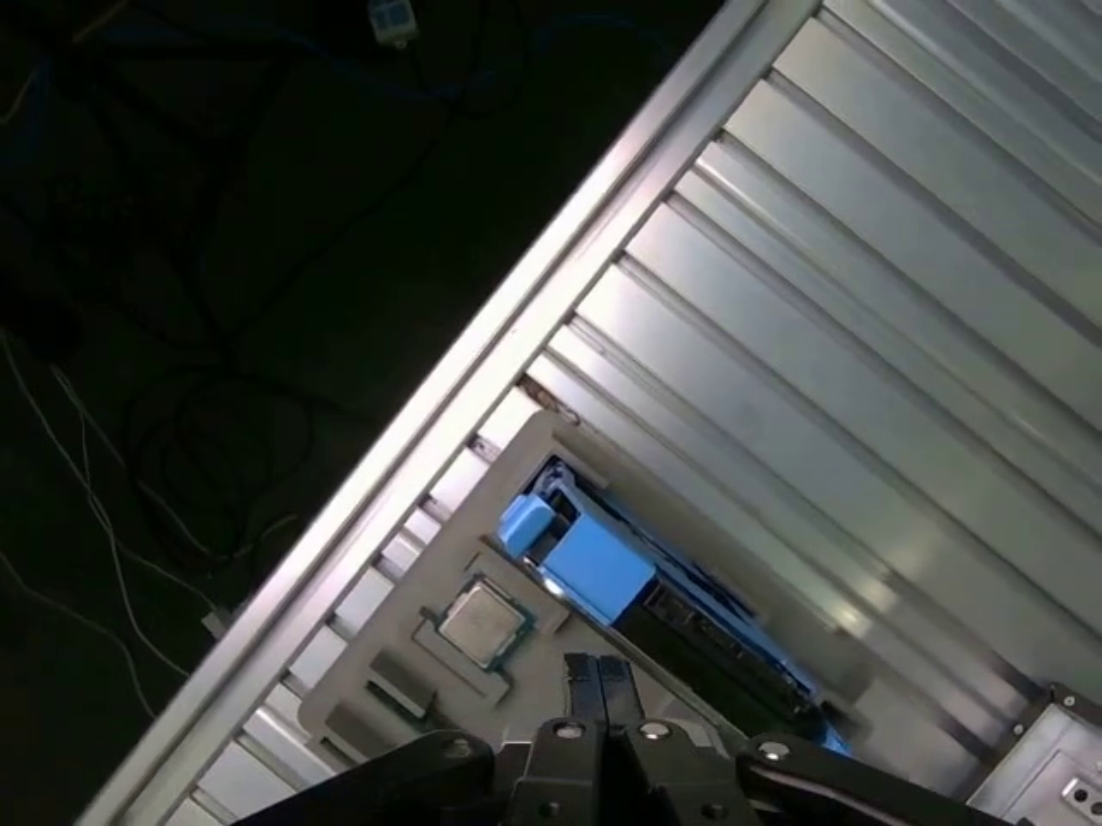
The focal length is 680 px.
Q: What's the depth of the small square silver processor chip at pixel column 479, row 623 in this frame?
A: 33.1 cm.
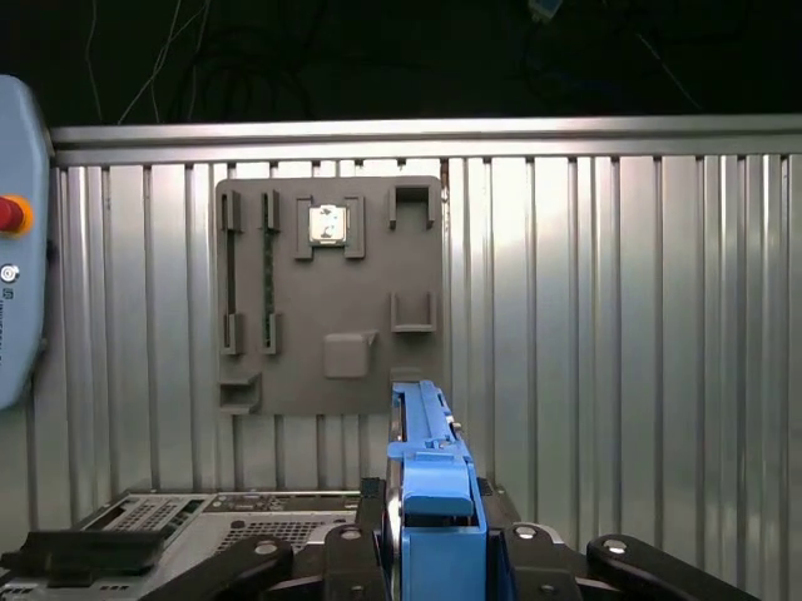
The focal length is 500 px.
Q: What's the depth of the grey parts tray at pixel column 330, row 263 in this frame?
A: 45.3 cm.
